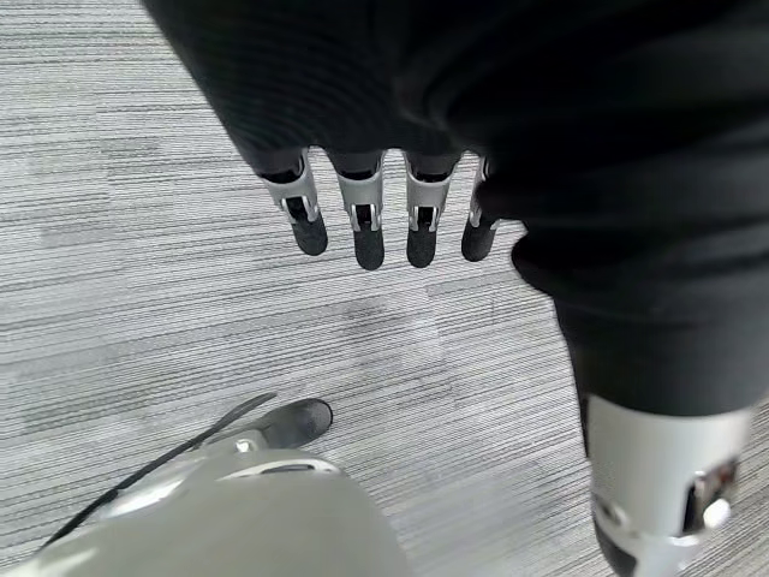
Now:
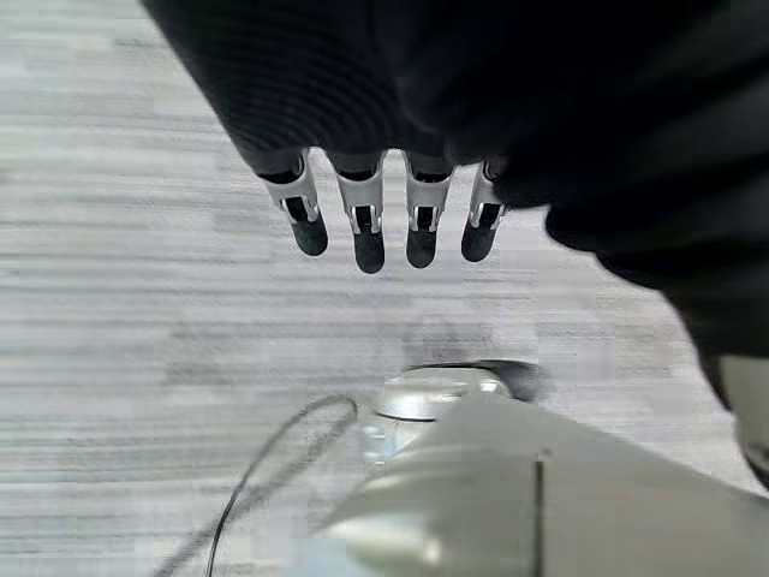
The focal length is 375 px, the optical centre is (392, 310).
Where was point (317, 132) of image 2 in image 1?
on the gripper
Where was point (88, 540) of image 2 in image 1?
out of view
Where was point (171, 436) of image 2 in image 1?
[58, 501]
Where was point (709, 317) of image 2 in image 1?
on the gripper
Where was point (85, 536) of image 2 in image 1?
out of view
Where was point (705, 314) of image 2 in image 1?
on the gripper
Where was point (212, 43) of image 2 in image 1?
on the gripper
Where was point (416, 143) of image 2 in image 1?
on the gripper
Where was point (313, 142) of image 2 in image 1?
on the gripper
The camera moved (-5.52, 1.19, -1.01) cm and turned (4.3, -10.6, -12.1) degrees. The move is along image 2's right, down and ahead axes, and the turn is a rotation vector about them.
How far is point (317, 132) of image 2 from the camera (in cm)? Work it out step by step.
In image 1: it moves with the camera, so can't triangulate
Depth by eye ≈ 8.2 cm
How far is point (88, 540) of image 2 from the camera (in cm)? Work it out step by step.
In image 1: out of view, so can't triangulate
Depth by eye ≈ 47.6 cm
